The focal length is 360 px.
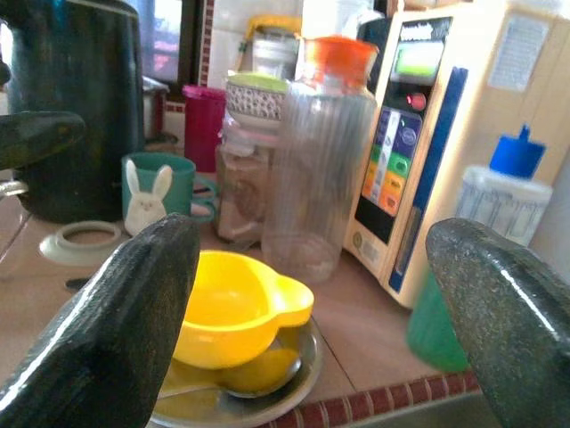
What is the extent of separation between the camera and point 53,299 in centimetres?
31.4

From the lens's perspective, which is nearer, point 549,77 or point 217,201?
point 549,77

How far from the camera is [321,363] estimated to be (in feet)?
0.88

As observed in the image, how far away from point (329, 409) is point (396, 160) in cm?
22.5

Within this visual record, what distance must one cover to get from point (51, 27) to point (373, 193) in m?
0.38

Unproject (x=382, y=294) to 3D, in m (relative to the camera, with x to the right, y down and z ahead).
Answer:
(0.111, 0.096, 0.404)

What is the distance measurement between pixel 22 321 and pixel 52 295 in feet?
0.12

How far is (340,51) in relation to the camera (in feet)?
1.04

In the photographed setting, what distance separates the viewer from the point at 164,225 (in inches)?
3.44

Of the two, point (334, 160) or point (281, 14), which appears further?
point (281, 14)

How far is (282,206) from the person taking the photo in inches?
14.89

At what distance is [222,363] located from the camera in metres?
0.24

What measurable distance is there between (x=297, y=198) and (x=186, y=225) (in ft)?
0.91

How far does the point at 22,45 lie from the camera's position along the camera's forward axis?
0.37 meters

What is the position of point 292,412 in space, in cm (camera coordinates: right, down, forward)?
(0.6, 14.0, 24.7)

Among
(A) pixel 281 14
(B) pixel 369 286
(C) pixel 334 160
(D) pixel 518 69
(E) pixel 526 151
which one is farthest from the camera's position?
(A) pixel 281 14

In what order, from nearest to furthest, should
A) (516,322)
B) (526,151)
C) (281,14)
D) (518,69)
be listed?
(516,322), (526,151), (518,69), (281,14)

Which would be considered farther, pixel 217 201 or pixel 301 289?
pixel 217 201

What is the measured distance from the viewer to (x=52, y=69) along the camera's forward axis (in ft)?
1.26

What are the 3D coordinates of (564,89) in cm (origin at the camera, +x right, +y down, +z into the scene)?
(24.3, -10.4, 31.0)

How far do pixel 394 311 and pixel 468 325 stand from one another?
31.7 cm

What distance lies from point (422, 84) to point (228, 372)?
0.28 meters

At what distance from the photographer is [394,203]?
349 mm
